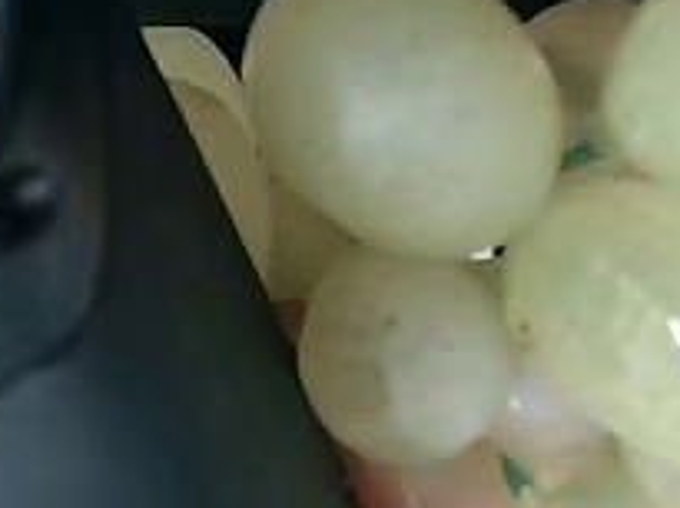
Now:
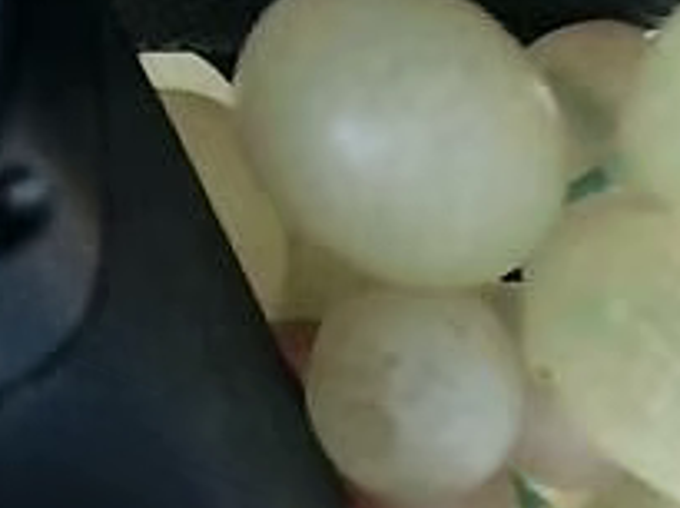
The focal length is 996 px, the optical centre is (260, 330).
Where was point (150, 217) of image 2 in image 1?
on the gripper
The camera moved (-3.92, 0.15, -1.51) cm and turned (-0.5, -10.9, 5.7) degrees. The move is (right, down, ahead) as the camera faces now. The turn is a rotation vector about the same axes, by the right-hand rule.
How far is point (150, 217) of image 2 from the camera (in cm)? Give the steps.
In image 1: it moves with the camera, so can't triangulate
Depth by eye: about 6.3 cm
